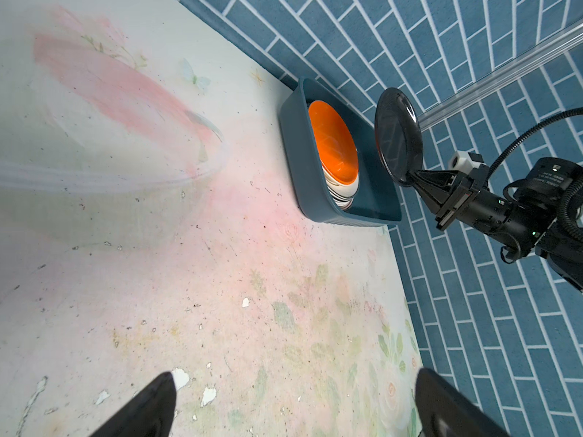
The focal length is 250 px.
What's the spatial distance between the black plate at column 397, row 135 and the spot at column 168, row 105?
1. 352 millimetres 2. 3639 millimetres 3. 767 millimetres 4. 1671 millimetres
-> 1
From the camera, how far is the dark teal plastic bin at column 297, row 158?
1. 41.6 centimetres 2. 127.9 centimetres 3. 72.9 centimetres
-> 1
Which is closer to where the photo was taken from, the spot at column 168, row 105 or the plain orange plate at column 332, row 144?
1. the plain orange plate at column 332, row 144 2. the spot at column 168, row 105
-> 2
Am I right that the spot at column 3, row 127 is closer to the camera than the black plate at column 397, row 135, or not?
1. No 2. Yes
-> 2
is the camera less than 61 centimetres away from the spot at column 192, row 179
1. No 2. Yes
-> 2
